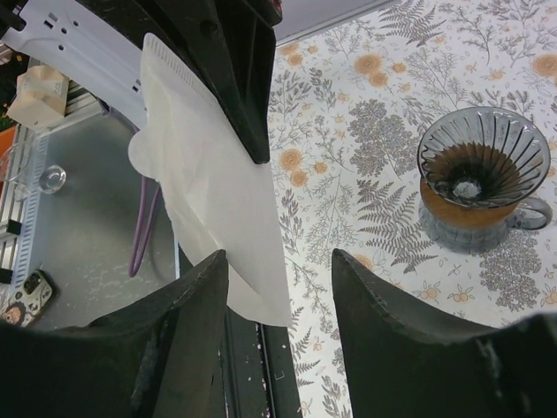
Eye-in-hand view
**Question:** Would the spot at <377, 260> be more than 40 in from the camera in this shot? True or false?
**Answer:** false

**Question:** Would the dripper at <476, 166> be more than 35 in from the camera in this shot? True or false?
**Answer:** false

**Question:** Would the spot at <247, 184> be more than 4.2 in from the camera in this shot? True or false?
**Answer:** true

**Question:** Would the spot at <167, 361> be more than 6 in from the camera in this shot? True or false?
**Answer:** false

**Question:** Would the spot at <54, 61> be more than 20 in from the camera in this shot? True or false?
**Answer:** false

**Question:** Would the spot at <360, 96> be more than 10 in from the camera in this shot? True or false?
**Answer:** true

